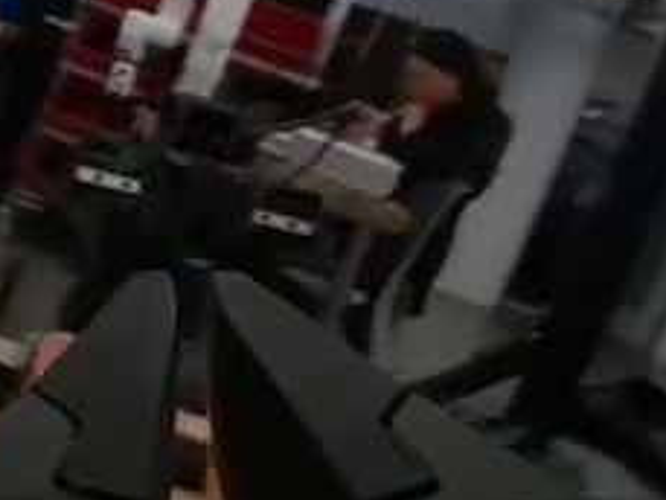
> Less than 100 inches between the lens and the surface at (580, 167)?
no
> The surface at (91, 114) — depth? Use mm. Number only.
3841
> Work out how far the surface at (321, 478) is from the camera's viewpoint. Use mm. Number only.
74
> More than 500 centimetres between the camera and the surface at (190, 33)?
no
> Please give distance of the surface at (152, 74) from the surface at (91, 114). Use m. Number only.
1.193
